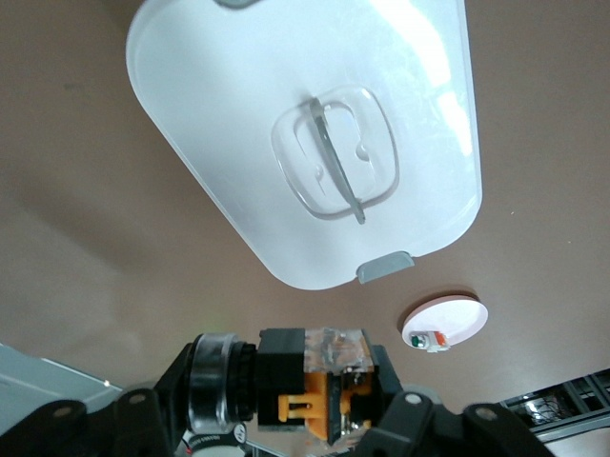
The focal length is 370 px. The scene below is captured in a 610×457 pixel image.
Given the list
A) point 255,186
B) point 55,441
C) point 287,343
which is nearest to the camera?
point 55,441

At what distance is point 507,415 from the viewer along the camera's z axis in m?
0.10

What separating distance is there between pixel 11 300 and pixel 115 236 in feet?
0.81

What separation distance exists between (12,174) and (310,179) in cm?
39.5

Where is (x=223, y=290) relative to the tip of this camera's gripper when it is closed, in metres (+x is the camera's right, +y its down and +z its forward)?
(-0.139, 0.041, 0.488)

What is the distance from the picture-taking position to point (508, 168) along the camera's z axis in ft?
1.77

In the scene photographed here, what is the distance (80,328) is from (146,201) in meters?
0.35

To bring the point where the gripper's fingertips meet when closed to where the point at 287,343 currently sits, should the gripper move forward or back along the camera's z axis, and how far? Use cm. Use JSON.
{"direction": "back", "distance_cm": 2.8}

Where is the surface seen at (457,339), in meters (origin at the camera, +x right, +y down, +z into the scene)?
(0.335, 0.241, 0.828)

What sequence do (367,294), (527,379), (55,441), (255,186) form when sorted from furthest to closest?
(527,379) → (367,294) → (255,186) → (55,441)

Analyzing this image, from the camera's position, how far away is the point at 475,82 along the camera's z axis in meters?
0.44

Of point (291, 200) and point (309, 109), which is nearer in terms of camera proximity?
point (309, 109)

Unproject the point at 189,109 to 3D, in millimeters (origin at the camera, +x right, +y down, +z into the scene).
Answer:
(-88, -91, 273)

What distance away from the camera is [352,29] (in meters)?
0.25

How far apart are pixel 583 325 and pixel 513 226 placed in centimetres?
48.0

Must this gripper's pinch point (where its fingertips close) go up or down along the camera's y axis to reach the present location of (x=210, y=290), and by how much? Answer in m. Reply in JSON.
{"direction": "down", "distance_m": 0.040}

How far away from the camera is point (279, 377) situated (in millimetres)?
122

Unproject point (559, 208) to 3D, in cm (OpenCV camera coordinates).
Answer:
(41.7, -4.1, 60.6)

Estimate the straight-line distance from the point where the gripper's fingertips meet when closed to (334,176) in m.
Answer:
0.20

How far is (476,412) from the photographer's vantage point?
0.10 meters

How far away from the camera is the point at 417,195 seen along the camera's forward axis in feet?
1.16

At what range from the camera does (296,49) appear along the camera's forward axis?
0.25 meters

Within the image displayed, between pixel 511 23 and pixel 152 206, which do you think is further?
pixel 152 206

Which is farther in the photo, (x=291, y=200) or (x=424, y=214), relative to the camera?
(x=424, y=214)

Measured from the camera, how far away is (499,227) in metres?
0.62

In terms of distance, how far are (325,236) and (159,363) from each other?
60.6 centimetres

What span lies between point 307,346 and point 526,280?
744mm
